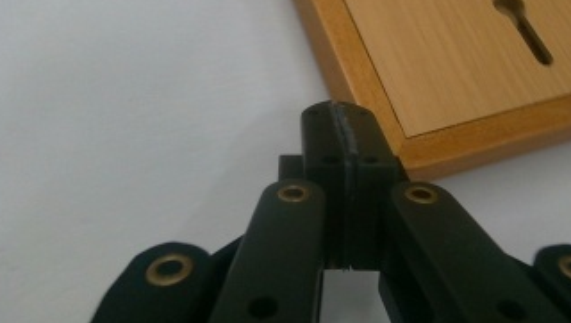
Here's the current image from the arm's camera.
Q: For this photo, is the spot at (489, 136) or the spot at (129, 49) closer to the camera?
a: the spot at (489, 136) b: the spot at (129, 49)
A: a
Q: Estimate how far the spot at (129, 49) lies from the spot at (68, 59) in the physical scene.
a: 0.035 metres b: 0.019 metres c: 0.063 metres
A: b
Q: How far off is the spot at (68, 59) from whoever took this picture?
a: 0.070 metres b: 0.130 metres c: 0.239 metres
A: b
Q: What distance separates the spot at (514, 99) from the camera?
a: 0.107 metres b: 0.054 metres
A: a
Q: i need the depth for the spot at (4, 104)
a: 0.227 metres b: 0.123 metres c: 0.066 metres
A: b
Q: what is distance between the spot at (561, 143) and the spot at (514, 99)
a: 0.015 metres b: 0.026 metres
A: b
